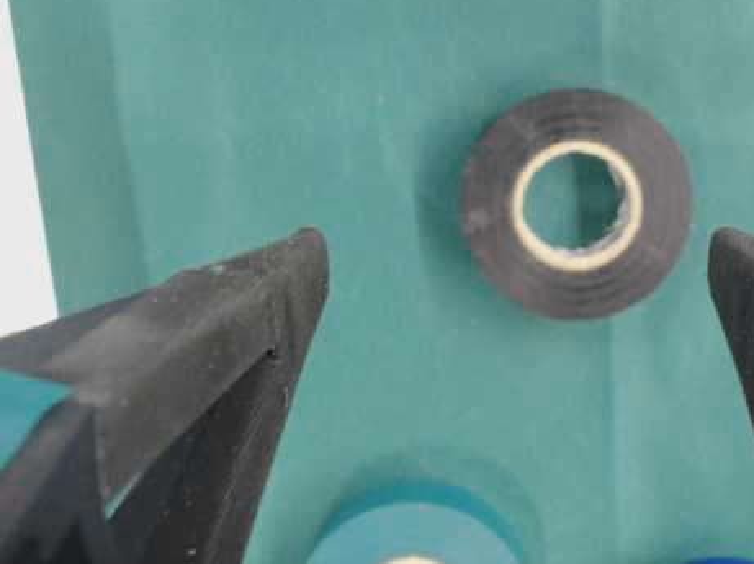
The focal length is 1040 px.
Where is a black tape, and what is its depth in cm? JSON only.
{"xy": [594, 116], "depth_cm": 29.5}
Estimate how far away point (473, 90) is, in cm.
31.1
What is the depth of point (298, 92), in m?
0.310
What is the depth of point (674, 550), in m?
0.329
